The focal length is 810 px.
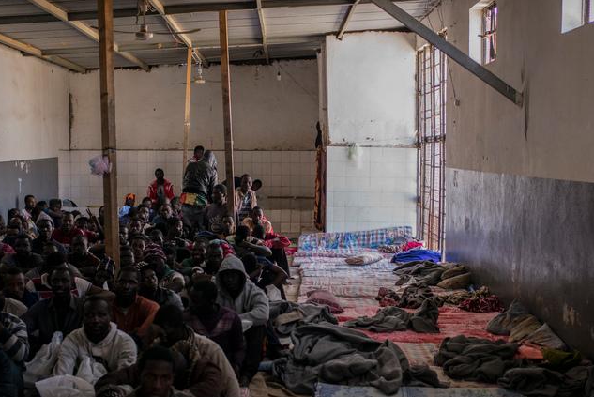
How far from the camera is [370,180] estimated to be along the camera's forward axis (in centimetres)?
1479

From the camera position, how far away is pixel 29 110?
53.3 feet

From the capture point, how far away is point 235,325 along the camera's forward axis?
5959 mm

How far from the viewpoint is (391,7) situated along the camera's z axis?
8093mm

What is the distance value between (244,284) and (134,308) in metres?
1.23

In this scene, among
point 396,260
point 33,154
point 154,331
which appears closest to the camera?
point 154,331

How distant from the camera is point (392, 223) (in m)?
14.9

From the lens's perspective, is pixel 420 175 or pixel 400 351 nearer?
pixel 400 351

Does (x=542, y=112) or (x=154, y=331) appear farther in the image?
(x=542, y=112)

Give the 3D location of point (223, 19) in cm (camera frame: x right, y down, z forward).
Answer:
(-102, -251, 1147)

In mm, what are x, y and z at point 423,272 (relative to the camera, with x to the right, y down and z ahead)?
(1790, 1048, 11446)

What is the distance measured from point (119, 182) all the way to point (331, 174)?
21.2 feet

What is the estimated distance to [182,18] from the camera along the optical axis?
12.6 metres

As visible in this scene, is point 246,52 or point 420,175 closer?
point 420,175

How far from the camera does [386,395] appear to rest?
19.9 ft

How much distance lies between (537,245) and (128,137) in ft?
44.0

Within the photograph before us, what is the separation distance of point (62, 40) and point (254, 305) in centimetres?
952

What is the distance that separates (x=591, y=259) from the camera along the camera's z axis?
6492mm

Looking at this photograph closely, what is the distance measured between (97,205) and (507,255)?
12.5m

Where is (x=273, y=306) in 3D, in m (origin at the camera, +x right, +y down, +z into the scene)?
(-0.23, 1.07, 8.00)

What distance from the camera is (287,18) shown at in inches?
515

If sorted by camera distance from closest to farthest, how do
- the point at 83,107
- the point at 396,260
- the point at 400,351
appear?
the point at 400,351 < the point at 396,260 < the point at 83,107

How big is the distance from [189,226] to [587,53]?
7.56m
